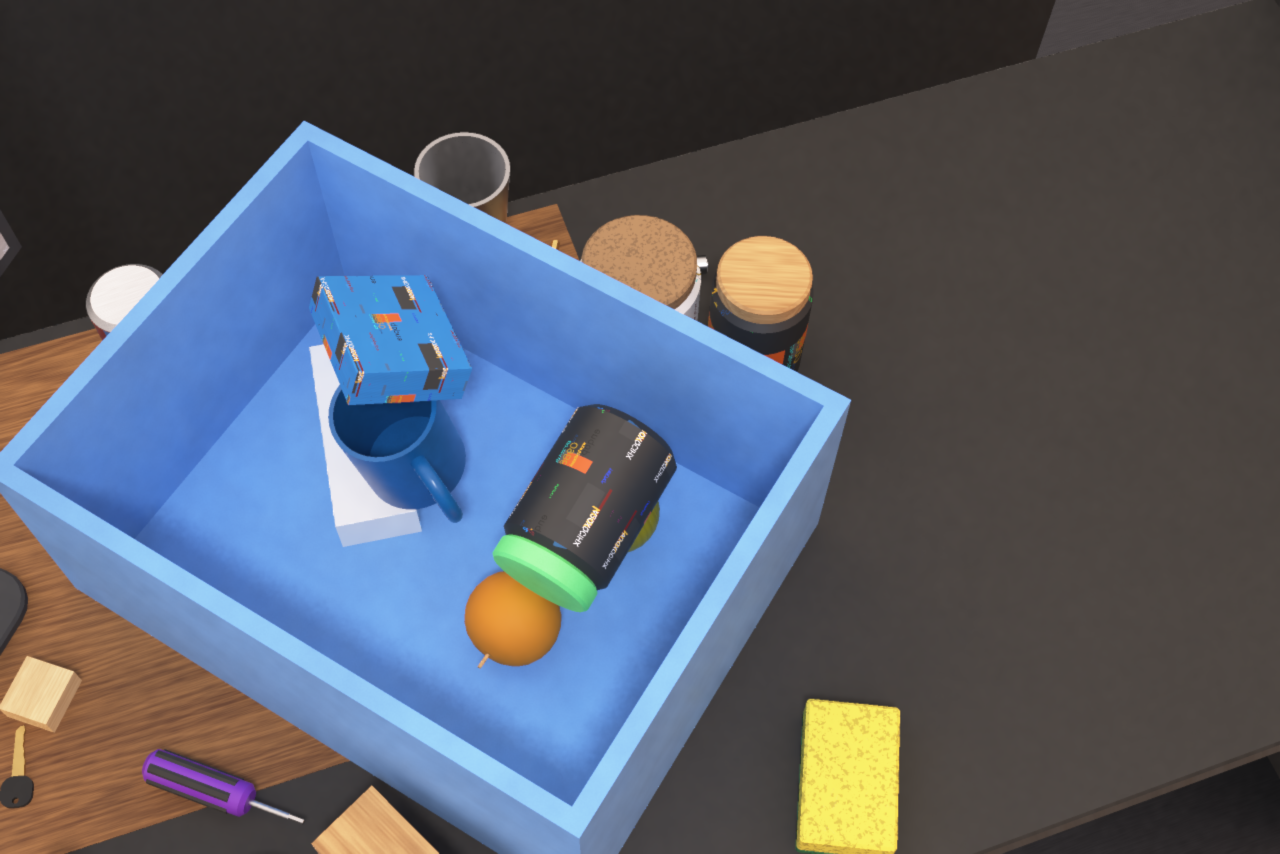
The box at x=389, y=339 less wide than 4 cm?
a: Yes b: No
b: No
